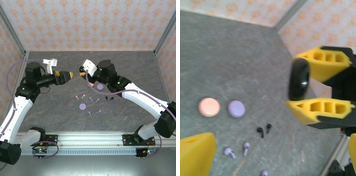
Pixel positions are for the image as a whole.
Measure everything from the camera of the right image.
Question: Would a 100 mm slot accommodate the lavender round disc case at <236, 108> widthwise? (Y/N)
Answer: Y

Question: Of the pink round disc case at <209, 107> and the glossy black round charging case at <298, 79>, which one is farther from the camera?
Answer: the pink round disc case

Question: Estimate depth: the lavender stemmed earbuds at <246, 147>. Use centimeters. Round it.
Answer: 40 cm

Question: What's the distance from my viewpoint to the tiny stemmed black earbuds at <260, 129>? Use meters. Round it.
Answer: 0.45 m

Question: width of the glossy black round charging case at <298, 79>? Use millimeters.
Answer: 19 mm

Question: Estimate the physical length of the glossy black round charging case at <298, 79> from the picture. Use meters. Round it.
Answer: 0.04 m

